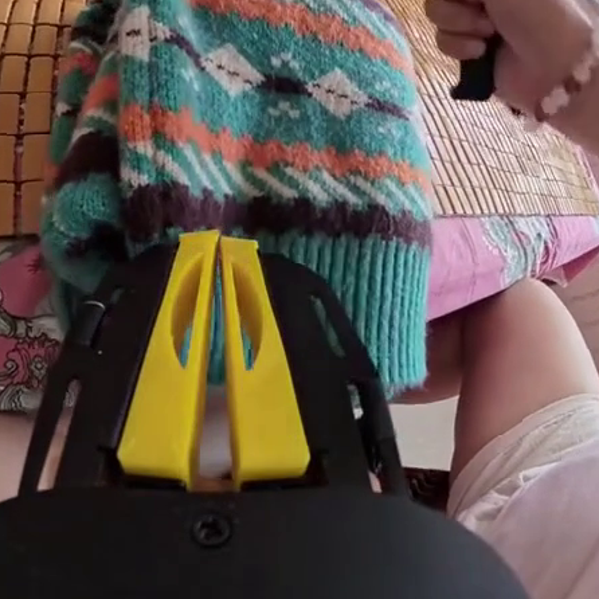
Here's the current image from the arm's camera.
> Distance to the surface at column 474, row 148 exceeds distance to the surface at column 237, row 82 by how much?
415 millimetres
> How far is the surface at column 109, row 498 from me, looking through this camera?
51 millimetres
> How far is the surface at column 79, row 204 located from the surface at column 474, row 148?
674 millimetres
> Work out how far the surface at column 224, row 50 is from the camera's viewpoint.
202 millimetres
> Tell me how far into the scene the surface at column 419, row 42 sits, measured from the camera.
658 millimetres
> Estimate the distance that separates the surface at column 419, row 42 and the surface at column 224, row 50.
661 millimetres
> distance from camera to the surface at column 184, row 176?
175 millimetres
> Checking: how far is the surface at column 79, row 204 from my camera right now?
158 millimetres
